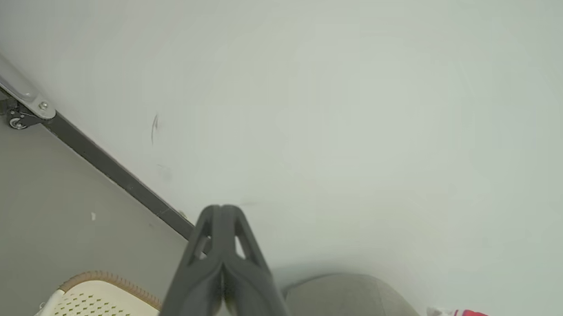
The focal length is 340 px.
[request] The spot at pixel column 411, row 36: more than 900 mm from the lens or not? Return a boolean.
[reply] False
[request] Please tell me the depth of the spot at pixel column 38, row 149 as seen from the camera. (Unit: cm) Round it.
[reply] 55 cm
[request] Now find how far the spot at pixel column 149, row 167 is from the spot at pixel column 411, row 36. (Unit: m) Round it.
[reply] 0.52 m
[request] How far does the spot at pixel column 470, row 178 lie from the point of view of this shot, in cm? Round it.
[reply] 69 cm
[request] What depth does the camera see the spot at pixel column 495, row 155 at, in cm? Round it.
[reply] 66 cm
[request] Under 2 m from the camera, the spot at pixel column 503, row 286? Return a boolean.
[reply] True
